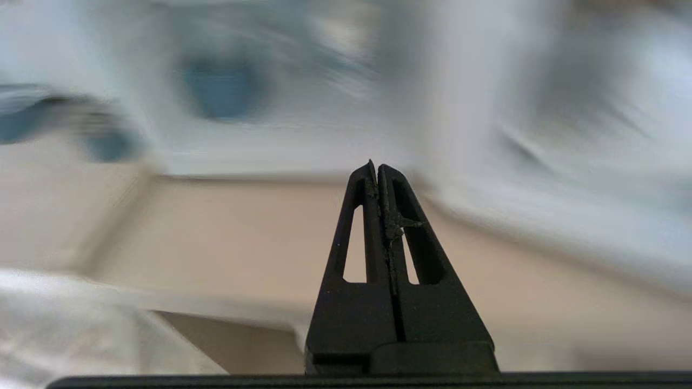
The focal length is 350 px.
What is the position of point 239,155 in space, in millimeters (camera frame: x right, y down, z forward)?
(-130, -46, 423)

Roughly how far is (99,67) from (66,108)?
40.2 centimetres

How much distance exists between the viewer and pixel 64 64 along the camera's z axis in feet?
2.057

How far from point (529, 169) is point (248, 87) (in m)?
0.308

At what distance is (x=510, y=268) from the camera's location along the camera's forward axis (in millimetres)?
341

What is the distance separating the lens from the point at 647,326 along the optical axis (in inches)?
11.60

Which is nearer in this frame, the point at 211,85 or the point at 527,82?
the point at 527,82

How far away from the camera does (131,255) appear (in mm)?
402

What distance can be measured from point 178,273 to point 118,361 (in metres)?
0.648

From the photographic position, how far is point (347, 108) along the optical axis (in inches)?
17.52

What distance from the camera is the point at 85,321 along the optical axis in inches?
34.19

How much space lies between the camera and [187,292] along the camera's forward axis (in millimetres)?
365

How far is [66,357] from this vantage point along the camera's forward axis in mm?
841

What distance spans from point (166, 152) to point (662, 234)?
19.90 inches

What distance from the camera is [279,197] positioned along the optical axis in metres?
0.433

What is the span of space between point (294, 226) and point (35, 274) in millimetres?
303

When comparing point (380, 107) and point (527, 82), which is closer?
point (527, 82)

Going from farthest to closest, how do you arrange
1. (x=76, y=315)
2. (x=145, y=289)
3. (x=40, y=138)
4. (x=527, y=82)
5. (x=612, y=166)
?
1. (x=76, y=315)
2. (x=40, y=138)
3. (x=145, y=289)
4. (x=612, y=166)
5. (x=527, y=82)

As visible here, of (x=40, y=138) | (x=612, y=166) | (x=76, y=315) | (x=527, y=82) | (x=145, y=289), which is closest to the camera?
(x=527, y=82)

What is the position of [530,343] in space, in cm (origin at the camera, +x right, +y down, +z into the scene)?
(15.6, 12.7, 29.7)

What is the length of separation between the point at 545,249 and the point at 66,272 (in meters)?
0.509

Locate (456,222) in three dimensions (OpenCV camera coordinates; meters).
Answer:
(0.118, 0.031, 0.381)

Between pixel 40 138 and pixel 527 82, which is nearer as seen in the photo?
pixel 527 82
